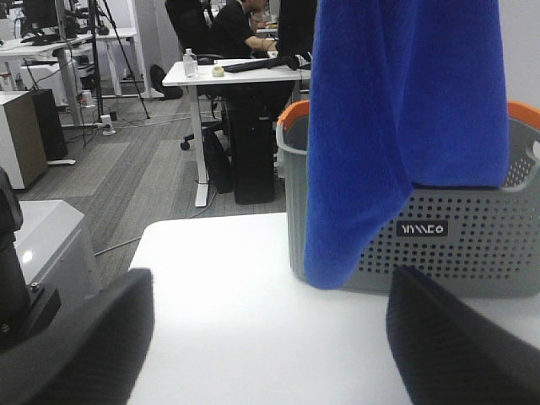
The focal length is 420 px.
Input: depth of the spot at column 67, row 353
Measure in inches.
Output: 3.0 inches
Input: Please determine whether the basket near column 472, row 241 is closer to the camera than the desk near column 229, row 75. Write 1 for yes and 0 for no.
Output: 1
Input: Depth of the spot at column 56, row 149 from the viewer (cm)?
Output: 294.7 centimeters
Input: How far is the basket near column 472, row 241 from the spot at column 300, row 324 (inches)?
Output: 9.2 inches
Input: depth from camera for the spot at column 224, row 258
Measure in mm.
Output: 653 millimeters
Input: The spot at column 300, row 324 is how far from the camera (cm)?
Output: 51.7 centimeters
